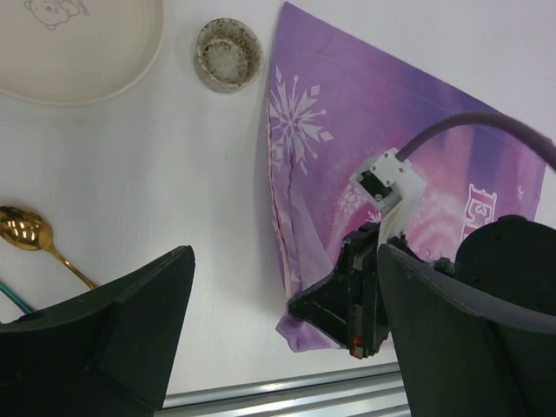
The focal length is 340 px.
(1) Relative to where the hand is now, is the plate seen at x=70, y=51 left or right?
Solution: left
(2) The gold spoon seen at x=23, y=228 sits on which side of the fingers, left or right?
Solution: left
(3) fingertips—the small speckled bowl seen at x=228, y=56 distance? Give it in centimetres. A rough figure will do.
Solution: ~32 centimetres
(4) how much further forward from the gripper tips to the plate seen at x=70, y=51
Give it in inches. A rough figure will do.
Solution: ~10 inches
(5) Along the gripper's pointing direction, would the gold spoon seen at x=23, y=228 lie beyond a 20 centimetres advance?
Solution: no
